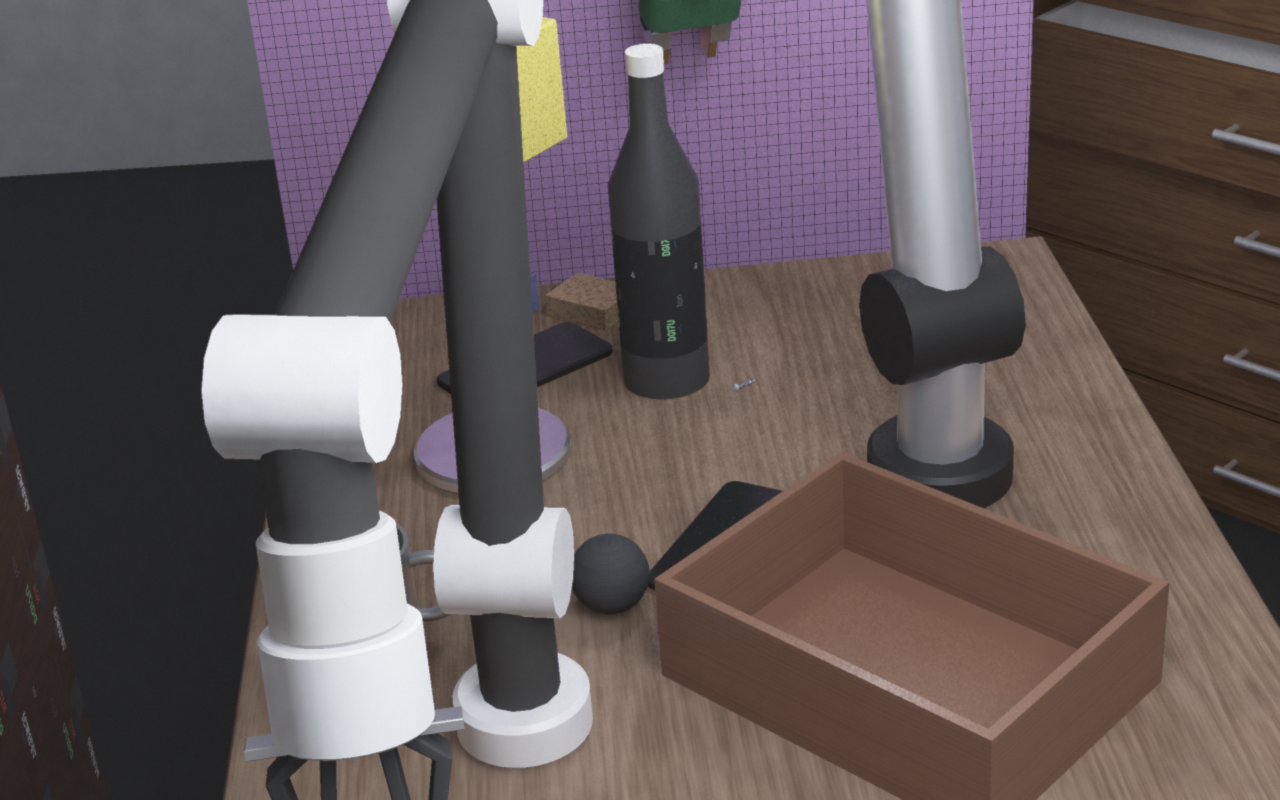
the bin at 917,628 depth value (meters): 1.41
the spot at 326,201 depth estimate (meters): 1.01
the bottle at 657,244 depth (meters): 1.64
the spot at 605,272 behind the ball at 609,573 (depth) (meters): 0.62
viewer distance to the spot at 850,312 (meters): 1.83
